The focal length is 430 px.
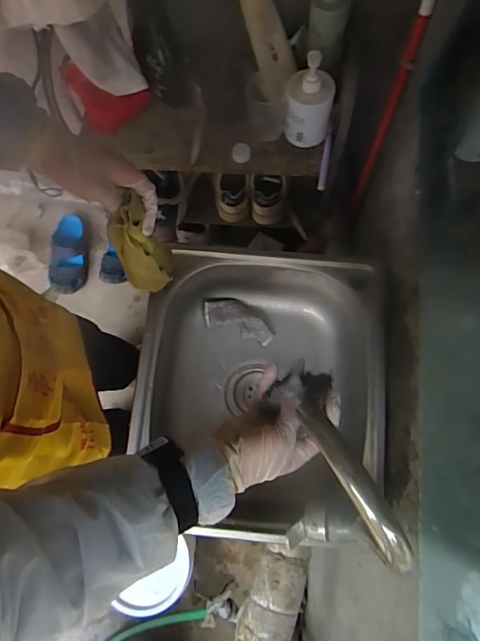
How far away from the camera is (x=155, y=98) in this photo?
847mm

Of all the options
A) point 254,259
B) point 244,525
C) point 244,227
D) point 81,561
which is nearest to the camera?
point 81,561

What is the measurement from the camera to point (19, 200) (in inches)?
57.94

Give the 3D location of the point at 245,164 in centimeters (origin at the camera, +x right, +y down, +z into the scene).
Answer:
(1.0, -29.3, 81.5)

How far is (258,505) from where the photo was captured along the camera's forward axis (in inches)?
26.51

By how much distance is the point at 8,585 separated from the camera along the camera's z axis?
269mm

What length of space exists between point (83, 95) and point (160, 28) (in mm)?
221

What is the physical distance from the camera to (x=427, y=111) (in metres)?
0.790

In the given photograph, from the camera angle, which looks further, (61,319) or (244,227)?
(244,227)

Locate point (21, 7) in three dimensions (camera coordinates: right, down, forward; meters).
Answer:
(-0.326, -0.467, 0.646)

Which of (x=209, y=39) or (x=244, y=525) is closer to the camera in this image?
(x=244, y=525)

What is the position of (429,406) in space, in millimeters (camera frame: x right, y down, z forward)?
(214, 97, 492)

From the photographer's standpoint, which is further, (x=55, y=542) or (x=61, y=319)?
(x=61, y=319)

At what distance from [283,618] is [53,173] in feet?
2.520

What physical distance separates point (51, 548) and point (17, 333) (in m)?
0.241

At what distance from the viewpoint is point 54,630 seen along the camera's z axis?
29.0 centimetres

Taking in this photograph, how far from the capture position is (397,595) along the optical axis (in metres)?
0.516

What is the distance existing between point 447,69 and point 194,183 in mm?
542

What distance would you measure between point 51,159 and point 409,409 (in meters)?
0.502

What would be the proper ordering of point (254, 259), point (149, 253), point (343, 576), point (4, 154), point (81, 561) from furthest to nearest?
point (343, 576) → point (254, 259) → point (149, 253) → point (4, 154) → point (81, 561)

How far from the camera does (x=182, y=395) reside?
78.6 centimetres

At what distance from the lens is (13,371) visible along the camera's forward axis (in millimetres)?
442

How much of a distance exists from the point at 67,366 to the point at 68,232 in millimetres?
808
